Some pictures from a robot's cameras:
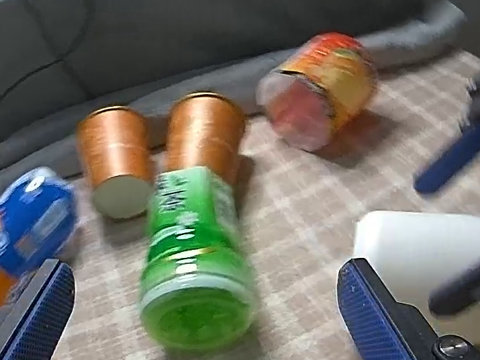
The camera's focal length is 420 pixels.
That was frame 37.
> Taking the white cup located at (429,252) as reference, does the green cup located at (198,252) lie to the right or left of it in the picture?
Left.
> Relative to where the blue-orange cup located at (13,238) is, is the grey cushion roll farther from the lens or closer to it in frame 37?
Farther.
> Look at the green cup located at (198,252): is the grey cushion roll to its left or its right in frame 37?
Left.
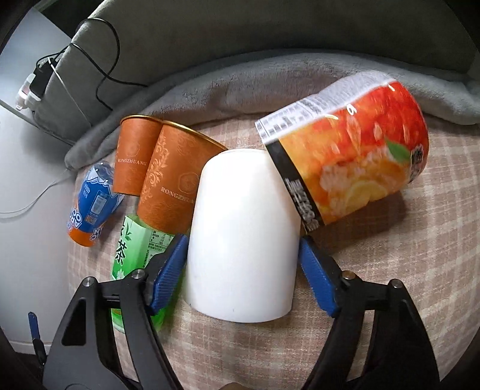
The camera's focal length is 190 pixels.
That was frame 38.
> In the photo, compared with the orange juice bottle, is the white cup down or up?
Down.
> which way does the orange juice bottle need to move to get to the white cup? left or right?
Left.
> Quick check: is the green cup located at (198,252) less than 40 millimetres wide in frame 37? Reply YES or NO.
NO.
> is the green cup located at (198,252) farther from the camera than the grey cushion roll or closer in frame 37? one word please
Closer.
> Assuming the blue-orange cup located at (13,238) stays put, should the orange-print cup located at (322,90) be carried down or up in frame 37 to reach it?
Down.
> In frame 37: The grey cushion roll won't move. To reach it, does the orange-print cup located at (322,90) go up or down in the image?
Down.
